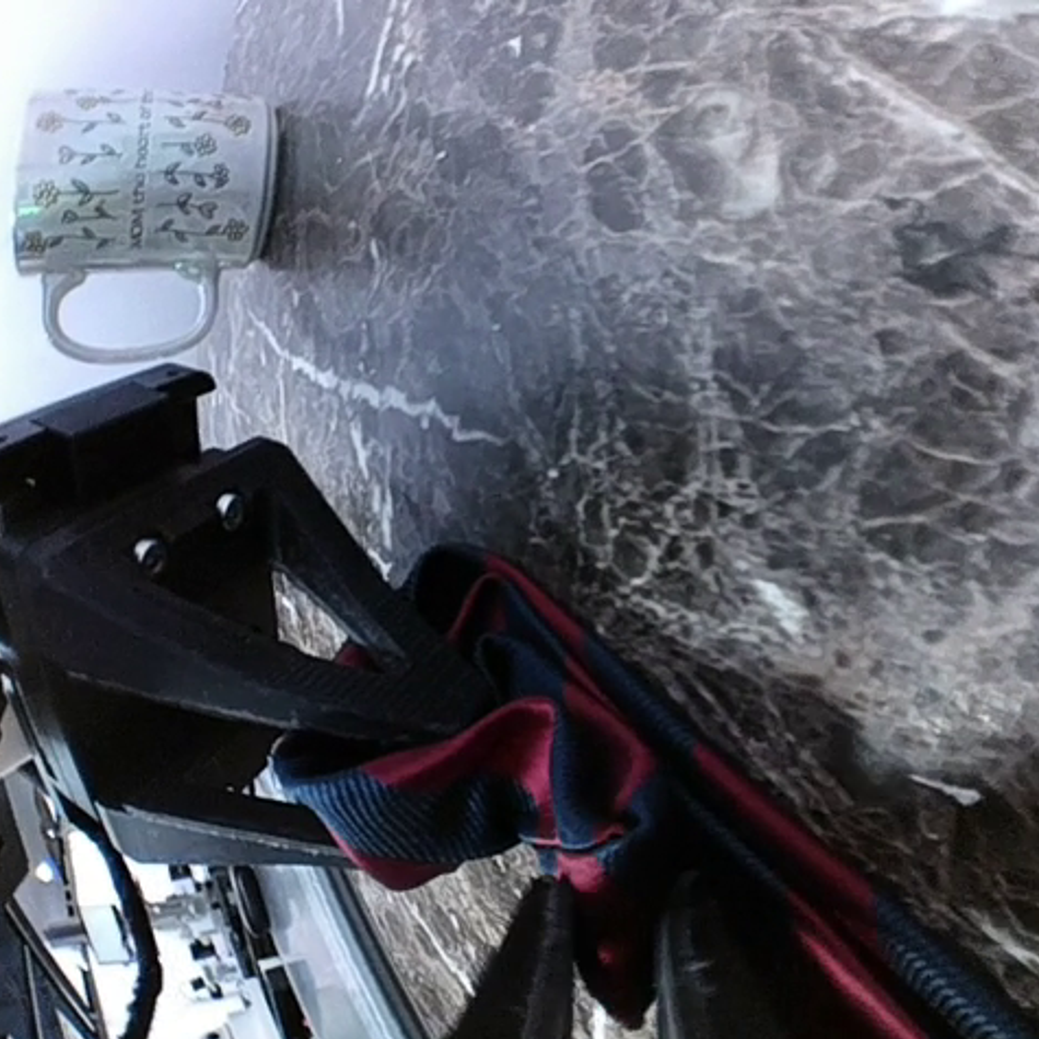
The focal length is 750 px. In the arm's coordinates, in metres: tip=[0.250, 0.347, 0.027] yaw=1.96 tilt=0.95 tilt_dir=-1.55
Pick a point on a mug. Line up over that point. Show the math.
Mug: at (134, 180)
Spot straight below the gripper: (704, 864)
Gap right in the image ≈ -0.258 m
Gap up in the image ≈ 0.172 m
Image right, in the arm's axes = (cos(yaw), sin(yaw)) = (cos(1.96), sin(1.96)) = (-0.379, 0.925)
Image up, in the arm's axes = (-sin(yaw), cos(yaw)) = (-0.925, -0.379)
Move = gap right × image right + gap up × image up = -0.258 × (-0.379, 0.925) + 0.172 × (-0.925, -0.379) = (-0.061, -0.304) m
New position = tip + move = (0.250, 0.347) + (-0.061, -0.304) = (0.189, 0.043) m
Distance to move = √((-0.061)² + (-0.304)²) = 0.310 m
Lined up before the move (within 0.02 m)? 0.310 ≥ 0.02, so no
